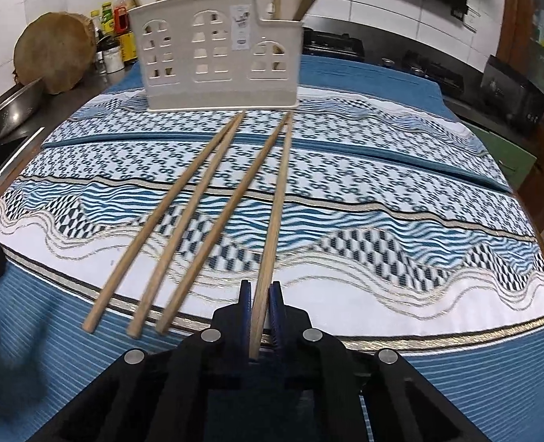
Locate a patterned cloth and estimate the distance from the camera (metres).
[418, 235], 0.161 m
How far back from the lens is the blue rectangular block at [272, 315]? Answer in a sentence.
I can't tell, because I don't see any blue rectangular block.
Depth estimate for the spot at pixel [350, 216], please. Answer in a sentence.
Relative to the camera, the spot at pixel [350, 216] sits at a depth of 0.170 m.
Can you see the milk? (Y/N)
N
